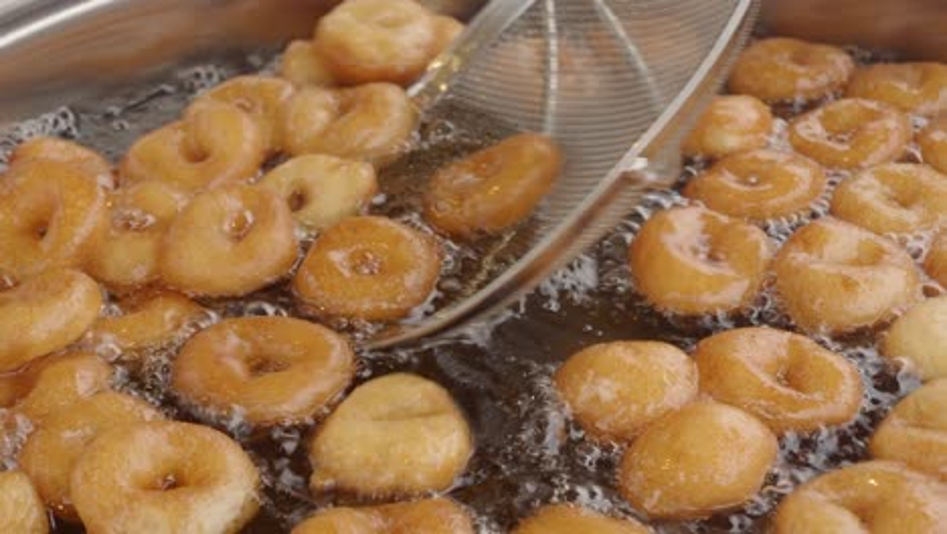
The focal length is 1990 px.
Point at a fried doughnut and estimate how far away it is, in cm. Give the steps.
Position in the image: (264, 369)
Edge pixels: (173, 371), (355, 367)
Apparent span = √((355 - 173)² + (371 - 367)²) = 182 px
Actual span ≈ 6.4 cm
Depth = focal length × actual span / apparent span = 1990 × 6.4 / 182 = 70.0 cm
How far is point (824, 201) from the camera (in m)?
0.778
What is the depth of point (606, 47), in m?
0.835
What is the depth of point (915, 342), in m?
0.705
